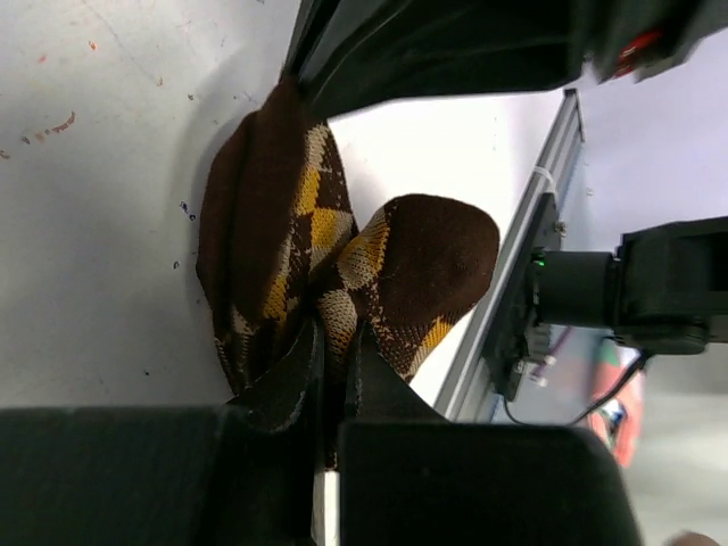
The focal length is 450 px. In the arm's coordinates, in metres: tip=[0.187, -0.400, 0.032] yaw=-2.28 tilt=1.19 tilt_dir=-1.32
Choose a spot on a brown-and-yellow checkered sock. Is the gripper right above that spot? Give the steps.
Brown-and-yellow checkered sock: at (276, 218)
Spot straight below the gripper: (289, 322)
Error right in the image ≈ -0.034 m
Error up in the image ≈ 0.033 m
Image right, in the arm's axes = (cos(yaw), sin(yaw)) = (cos(-2.28), sin(-2.28)) = (-0.651, -0.759)
Image up, in the arm's axes = (-sin(yaw), cos(yaw)) = (0.759, -0.651)
Move = error right × image right + error up × image up = -0.034 × (-0.651, -0.759) + 0.033 × (0.759, -0.651) = (0.047, 0.004) m
Goal = tip + move = (0.187, -0.400) + (0.047, 0.004) = (0.234, -0.396) m
Distance to move = √(0.047² + 0.004²) = 0.047 m
Lined up (within 0.02 m)? 0.047 ≥ 0.02, so no
